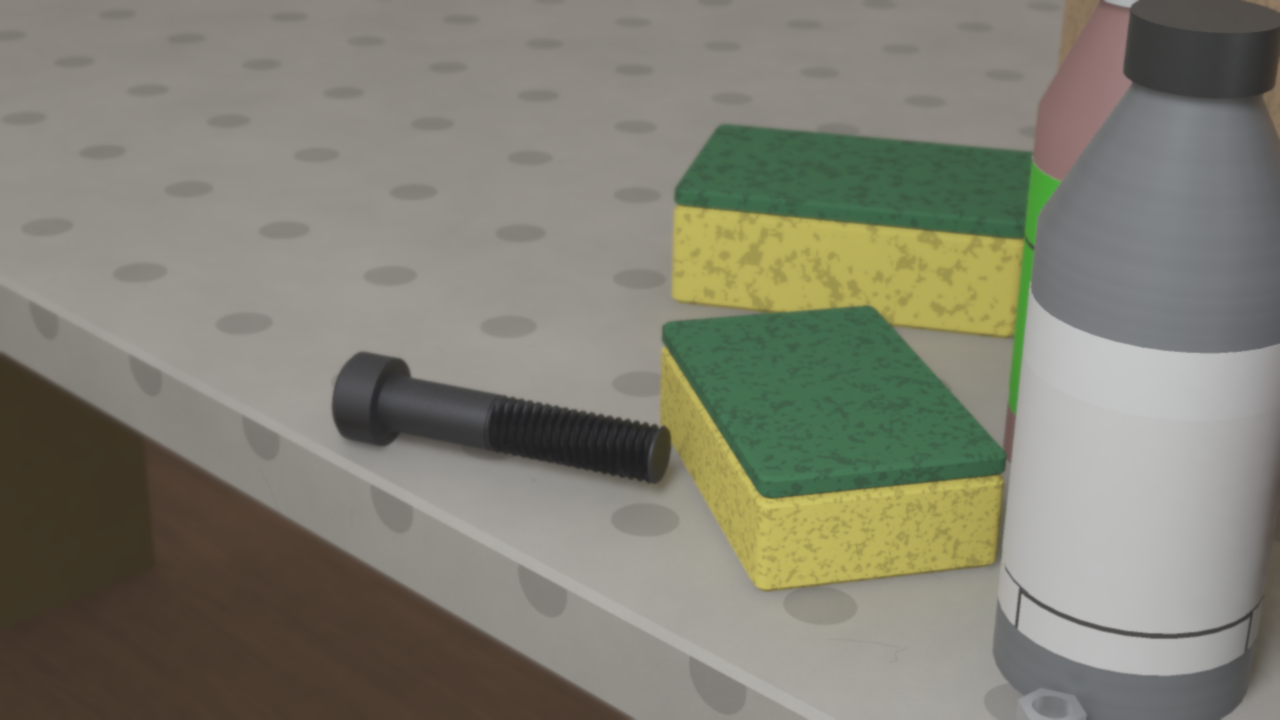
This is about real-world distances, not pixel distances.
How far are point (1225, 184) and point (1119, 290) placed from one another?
29 mm

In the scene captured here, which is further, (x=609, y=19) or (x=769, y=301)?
(x=609, y=19)

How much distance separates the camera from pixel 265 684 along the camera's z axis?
2127 millimetres

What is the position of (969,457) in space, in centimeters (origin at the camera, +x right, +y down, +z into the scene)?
(7.9, 2.4, 48.5)

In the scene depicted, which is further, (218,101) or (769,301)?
(218,101)

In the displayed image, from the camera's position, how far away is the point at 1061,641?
0.43m

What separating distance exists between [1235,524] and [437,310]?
0.979 feet

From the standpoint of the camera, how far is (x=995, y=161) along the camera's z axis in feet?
2.18

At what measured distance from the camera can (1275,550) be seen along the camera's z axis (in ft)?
1.68

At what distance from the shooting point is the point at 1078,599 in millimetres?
429

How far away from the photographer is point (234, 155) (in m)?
0.78

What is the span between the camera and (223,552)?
2379mm

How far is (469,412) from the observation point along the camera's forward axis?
21.11 inches

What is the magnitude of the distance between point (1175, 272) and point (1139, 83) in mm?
39

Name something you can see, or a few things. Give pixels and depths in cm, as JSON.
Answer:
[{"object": "sponge", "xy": [853, 227], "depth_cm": 62.6}]

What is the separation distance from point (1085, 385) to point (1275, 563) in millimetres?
125

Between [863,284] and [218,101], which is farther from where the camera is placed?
[218,101]

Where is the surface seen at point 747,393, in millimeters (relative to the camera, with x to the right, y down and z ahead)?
(28, 9, 515)
